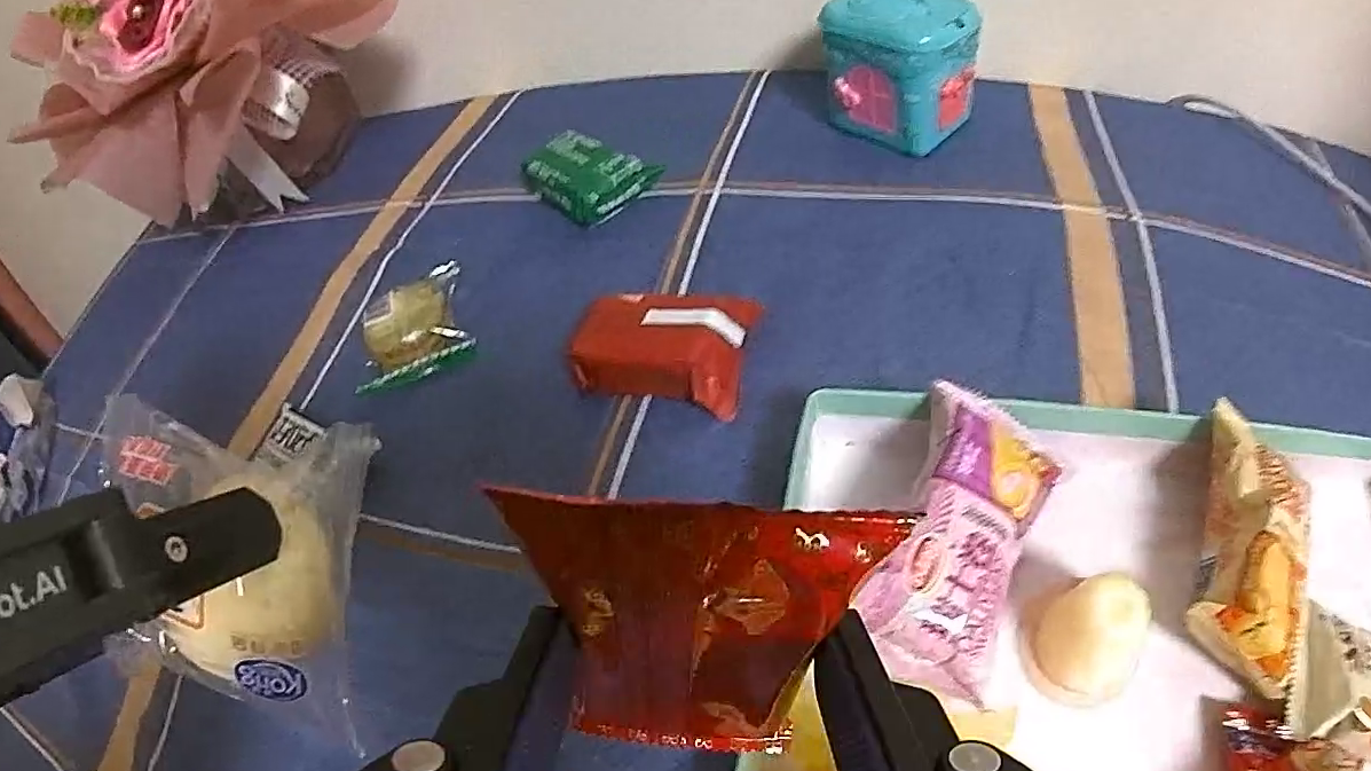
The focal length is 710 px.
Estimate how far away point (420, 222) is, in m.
0.435
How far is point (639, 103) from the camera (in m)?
0.472
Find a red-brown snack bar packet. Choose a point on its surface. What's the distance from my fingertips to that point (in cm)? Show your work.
Where the fingertips would meet: pixel (691, 634), depth ≈ 12.9 cm
Red-brown snack bar packet: pixel (632, 344), depth ≈ 30.5 cm
Forward = object depth - fingertip depth = 30.5 - 12.9 = 17.6 cm
Right of the fingertips ≈ -2.4 cm
Down from the fingertips ≈ -7.9 cm
Total distance = √(forward² + right² + down²) = √(17.6² + (-2.4)² + (-7.9)²) = 19.4 cm
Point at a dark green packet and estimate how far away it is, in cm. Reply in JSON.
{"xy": [575, 173], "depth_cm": 38.5}
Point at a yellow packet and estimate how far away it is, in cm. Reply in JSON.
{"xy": [1244, 618], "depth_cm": 17.2}
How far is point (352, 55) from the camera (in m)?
0.523
